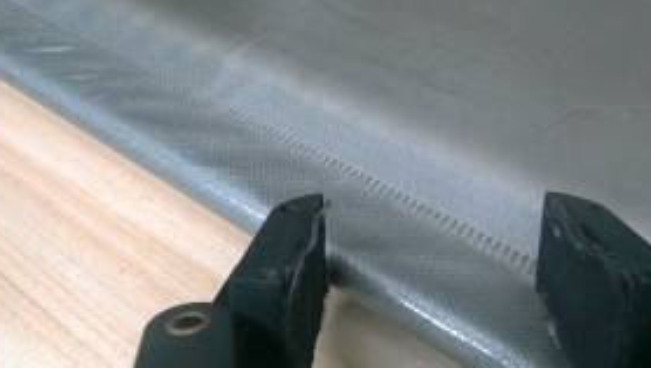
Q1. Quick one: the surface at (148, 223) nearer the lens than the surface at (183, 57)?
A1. Yep.

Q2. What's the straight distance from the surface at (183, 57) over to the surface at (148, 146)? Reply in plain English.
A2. Straight-line distance, the surface at (183, 57) to the surface at (148, 146): 0.039 meters.

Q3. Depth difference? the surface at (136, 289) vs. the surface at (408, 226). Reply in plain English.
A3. The range offset of the surface at (136, 289) beyond the surface at (408, 226) is 0.023 meters.

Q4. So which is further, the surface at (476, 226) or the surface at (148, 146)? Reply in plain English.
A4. Between the surface at (476, 226) and the surface at (148, 146), the greater distance from the camera belongs to the surface at (148, 146).

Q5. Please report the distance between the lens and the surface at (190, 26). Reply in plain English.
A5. Seen from the camera, the surface at (190, 26) lies at a depth of 0.187 meters.

